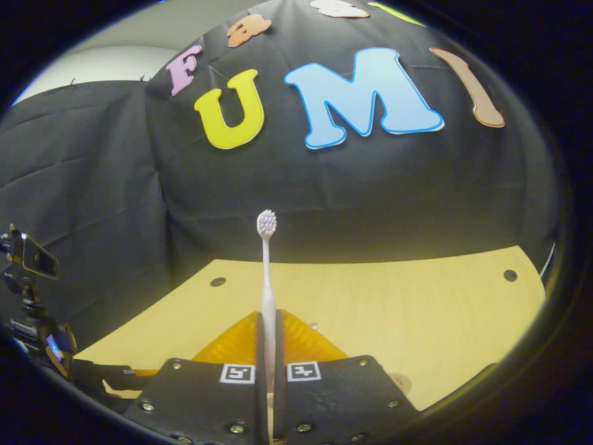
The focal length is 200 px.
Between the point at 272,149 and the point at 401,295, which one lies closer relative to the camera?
the point at 401,295

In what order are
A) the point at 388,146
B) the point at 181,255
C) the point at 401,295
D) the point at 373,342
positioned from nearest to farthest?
1. the point at 373,342
2. the point at 401,295
3. the point at 388,146
4. the point at 181,255

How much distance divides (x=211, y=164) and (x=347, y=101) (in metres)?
0.535

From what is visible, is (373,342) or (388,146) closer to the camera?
(373,342)

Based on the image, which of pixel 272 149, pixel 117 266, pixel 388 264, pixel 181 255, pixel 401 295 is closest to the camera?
pixel 401 295

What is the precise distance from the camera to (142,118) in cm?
74.0

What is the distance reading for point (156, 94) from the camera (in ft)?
2.198

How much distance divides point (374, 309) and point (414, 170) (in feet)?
1.149

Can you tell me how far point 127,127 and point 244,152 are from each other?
0.821 m

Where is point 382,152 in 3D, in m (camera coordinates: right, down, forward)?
(0.206, -0.184, 0.410)

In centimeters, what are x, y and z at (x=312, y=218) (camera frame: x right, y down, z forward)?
(4.7, -1.3, 55.9)

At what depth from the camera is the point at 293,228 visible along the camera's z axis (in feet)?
1.969

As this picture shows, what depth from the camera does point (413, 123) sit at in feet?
1.099

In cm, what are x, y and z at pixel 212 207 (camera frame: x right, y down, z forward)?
(-32.7, -7.0, 73.1)

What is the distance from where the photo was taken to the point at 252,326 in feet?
0.358

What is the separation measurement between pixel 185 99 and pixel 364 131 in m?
0.768

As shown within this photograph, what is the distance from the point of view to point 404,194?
1.386 feet

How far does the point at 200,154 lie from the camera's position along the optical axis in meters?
0.679

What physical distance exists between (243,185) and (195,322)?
1.627 ft

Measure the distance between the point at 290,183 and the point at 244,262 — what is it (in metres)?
0.371

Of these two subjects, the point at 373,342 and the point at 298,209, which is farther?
the point at 298,209

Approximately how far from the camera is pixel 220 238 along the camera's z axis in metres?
0.762

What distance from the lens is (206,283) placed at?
585 mm
